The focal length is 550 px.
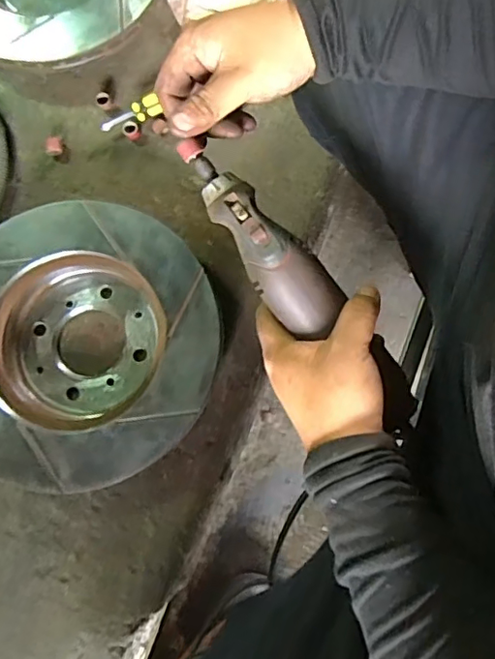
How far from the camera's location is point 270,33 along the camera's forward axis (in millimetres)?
308

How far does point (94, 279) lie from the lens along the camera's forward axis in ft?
1.86

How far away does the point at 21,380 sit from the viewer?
0.56m

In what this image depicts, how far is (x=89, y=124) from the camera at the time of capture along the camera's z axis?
1.937 feet

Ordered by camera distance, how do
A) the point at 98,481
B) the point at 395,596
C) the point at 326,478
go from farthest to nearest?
the point at 98,481 > the point at 326,478 > the point at 395,596

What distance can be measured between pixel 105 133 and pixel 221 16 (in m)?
0.30

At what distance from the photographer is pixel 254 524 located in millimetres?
761

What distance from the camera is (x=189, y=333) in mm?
516

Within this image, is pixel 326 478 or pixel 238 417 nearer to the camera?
pixel 326 478

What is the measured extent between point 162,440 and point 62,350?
0.14 m

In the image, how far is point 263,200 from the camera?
0.57 metres

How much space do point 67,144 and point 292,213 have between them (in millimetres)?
245

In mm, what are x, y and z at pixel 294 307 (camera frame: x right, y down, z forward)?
(31, -15, 344)

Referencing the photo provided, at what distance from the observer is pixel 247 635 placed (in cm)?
36.3

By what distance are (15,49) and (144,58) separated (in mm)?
124

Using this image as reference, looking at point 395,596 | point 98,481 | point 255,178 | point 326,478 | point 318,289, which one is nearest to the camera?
point 395,596

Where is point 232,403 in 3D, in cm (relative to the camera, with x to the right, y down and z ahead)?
(-1.1, 6.8, 55.4)

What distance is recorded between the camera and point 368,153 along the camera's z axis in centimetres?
41.7

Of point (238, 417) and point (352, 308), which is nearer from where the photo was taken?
point (352, 308)

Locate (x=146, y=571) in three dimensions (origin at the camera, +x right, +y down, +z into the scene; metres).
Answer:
(-0.087, 0.216, 0.547)

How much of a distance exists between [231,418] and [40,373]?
186mm

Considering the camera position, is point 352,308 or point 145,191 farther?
point 145,191

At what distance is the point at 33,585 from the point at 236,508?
277mm
